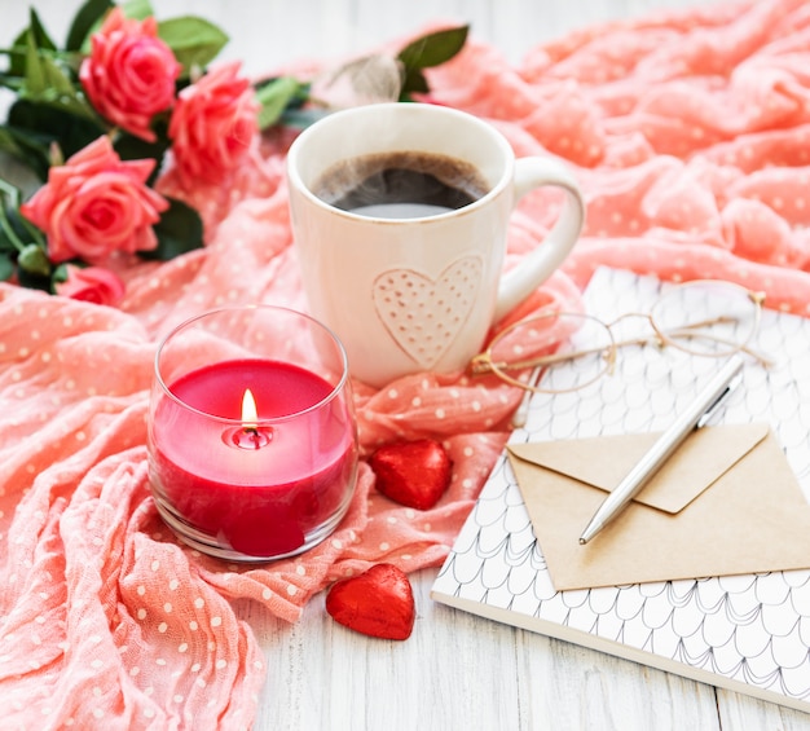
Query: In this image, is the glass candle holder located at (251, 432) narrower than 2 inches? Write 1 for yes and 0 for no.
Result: 0
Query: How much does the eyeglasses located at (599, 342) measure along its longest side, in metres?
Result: 0.133 metres
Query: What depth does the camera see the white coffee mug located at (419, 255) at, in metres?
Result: 0.707 metres
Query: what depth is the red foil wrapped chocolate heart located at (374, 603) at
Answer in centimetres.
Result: 65.9 centimetres
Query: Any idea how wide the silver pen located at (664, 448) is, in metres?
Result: 0.008 metres
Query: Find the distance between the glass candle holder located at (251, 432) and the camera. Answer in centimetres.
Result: 65.6 centimetres
